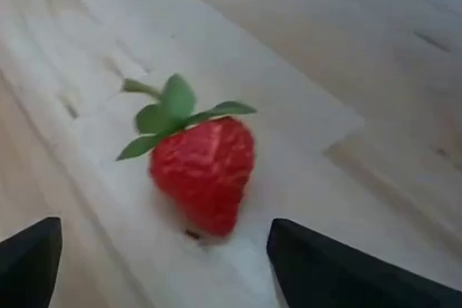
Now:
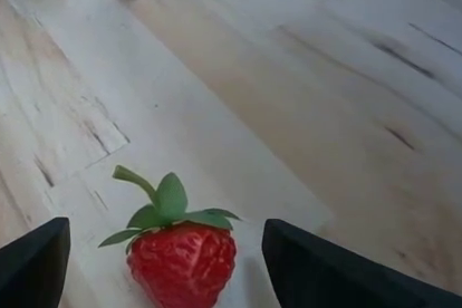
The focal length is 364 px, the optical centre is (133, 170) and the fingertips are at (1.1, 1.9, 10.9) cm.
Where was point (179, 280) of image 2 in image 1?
[199, 180]
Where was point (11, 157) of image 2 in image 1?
[35, 95]
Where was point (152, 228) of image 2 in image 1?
[166, 133]
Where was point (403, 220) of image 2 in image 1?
[442, 118]
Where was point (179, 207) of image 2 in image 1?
[186, 103]
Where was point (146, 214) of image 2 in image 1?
[154, 116]
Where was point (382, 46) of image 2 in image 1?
out of view
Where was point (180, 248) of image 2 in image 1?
[197, 146]
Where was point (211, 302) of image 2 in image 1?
[236, 198]
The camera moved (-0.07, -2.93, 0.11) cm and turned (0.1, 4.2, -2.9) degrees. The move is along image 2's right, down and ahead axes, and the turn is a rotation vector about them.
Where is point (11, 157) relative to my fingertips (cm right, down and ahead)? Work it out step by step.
Match in image 1: (35, 95)
Lens distortion: small
Corrected for the turn = (35, 95) rotated by (-0.1, -4.2, 2.9) degrees = (10, 88)
Parallax in y = 88 − 157 = -69 px
Pixels from centre = 88 − 170 = -82 px
Depth = (focal length × move down − pixels from centre × move ahead) ÷ parallax = (364 × (-2.93) − (-82) × 0.11) ÷ (-69) = (-1066.52 − (-9.02)) ÷ (-69) = -1057.5 ÷ (-69) = 15.3 cm
Right of the camera = (x − centre x) × depth ÷ focal length = (11 − 133) × 15.3 ÷ 364 = -5.1 cm
Down from the camera = (y − centre y) × depth ÷ focal length = (157 − 170) × 15.3 ÷ 364 = -0.5 cm
Offset = (right, down, depth) − fingertips = (-5.1, -0.5, 15.3) − (1.1, 1.9, 10.9) = (-6.2, -2.4, 4.4) cm
Would the fingertips close on that exact spot? no
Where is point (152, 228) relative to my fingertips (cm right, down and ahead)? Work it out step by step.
Match in image 1: (166, 133)
Lens distortion: small
Corrected for the turn = (166, 133) rotated by (-0.1, -4.2, 2.9) degrees = (141, 135)
Parallax in y = 135 − 228 = -93 px
Pixels from centre = 135 − 170 = -35 px
Depth = (focal length × move down − pixels from centre × move ahead) ÷ parallax = (364 × (-2.93) − (-35) × 0.11) ÷ (-93) = (-1066.52 − (-3.85)) ÷ (-93) = -1062.67 ÷ (-93) = 11.4 cm
Right of the camera = (x − centre x) × depth ÷ focal length = (152 − 133) × 11.4 ÷ 364 = 0.6 cm
Down from the camera = (y − centre y) × depth ÷ focal length = (228 − 170) × 11.4 ÷ 364 = 1.8 cm
Offset = (right, down, depth) − fingertips = (0.6, 1.8, 11.4) − (1.1, 1.9, 10.9) = (-0.5, -0.1, 0.5) cm
Would the fingertips close on that exact spot? maybe
